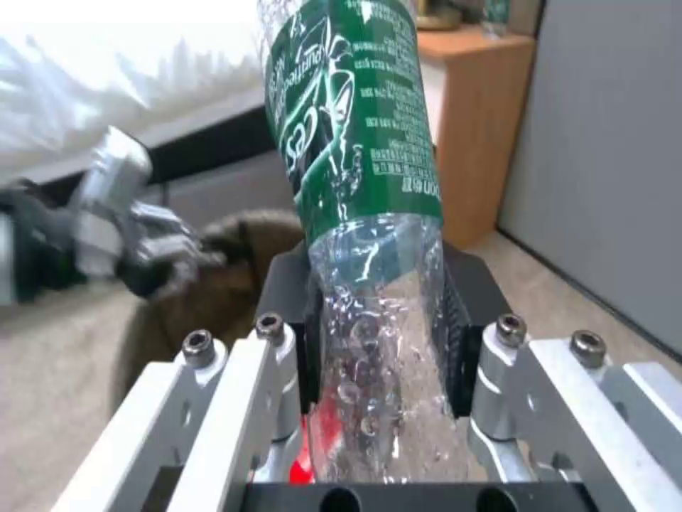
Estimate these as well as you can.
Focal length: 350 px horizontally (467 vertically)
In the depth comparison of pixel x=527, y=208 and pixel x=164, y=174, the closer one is pixel x=164, y=174.
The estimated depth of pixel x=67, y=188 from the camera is 77 centimeters.
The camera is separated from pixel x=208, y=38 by 79 centimeters.
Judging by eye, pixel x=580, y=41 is 80 centimeters from the camera.
